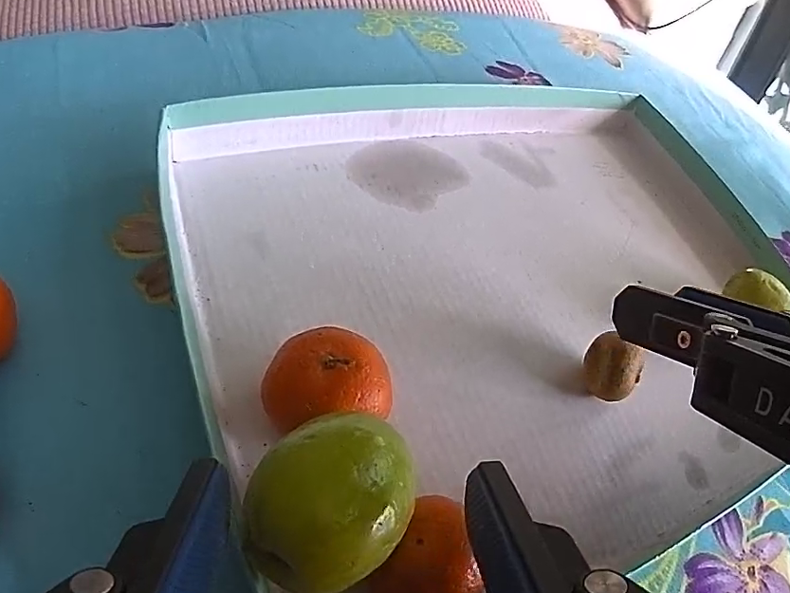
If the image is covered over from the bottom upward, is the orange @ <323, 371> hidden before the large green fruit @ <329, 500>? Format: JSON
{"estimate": "no"}
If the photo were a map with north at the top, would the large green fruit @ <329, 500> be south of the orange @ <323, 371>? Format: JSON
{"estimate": "yes"}
